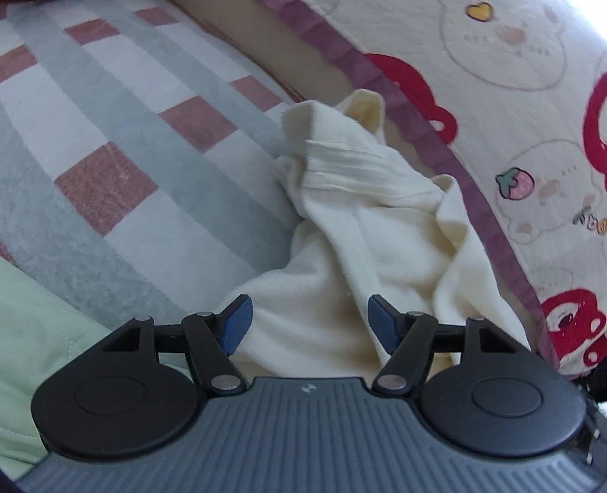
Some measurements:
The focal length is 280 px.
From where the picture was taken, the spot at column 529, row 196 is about 0.384 m away.
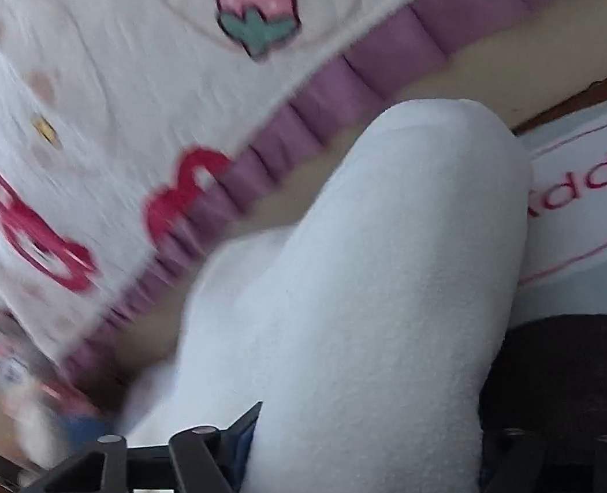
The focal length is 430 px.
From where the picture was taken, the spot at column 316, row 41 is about 0.268 m away.
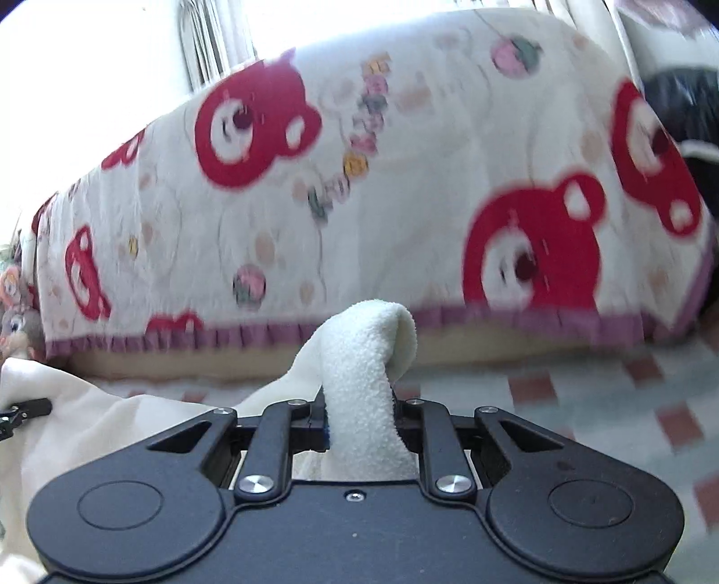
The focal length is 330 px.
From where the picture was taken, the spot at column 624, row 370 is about 0.366 m away.
